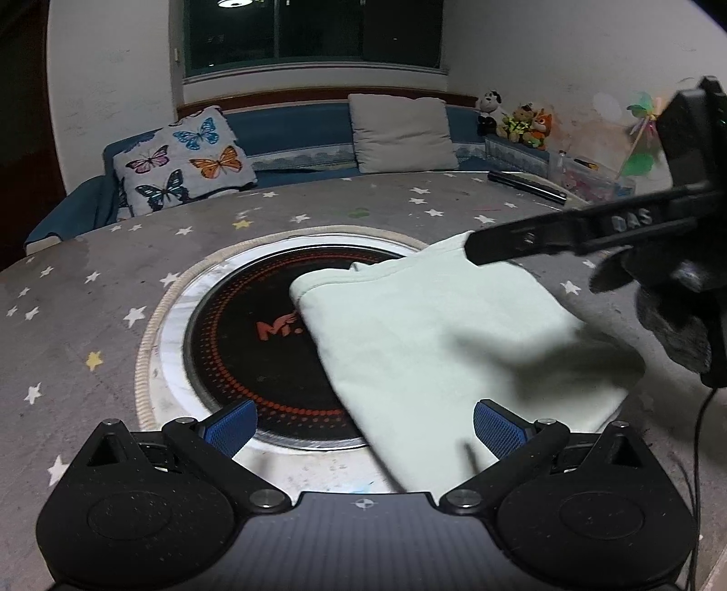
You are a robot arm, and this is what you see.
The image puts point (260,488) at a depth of 6.4 centimetres.
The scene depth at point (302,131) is 161.1 centimetres.
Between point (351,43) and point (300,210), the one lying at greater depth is point (351,43).
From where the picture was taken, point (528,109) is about 163.0 centimetres away.
